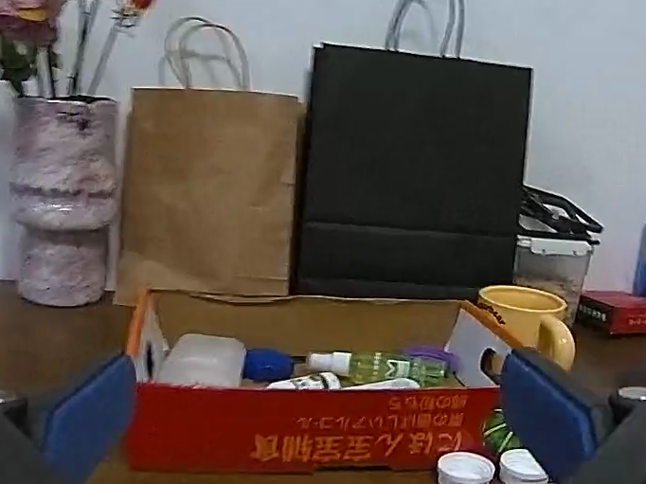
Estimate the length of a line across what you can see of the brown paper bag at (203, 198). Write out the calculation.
Physical size ≈ 20.9 cm
Opposite edges: (123, 193), (293, 204)
Size in pixels = sqrt((293 - 123)^2 + (204 - 193)^2) = 170 px
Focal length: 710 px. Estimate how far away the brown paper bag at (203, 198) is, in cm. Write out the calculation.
Distance = focal length * physical size / size in pixels = 710 * 20.9 / 170 = 87.3 cm
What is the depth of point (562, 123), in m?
0.921
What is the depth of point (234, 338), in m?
0.626
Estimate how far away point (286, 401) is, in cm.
46.1
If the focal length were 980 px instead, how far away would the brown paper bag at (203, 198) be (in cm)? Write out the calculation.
Distance = focal length * physical size / size in pixels = 980 * 20.9 / 170 = 120.5 cm
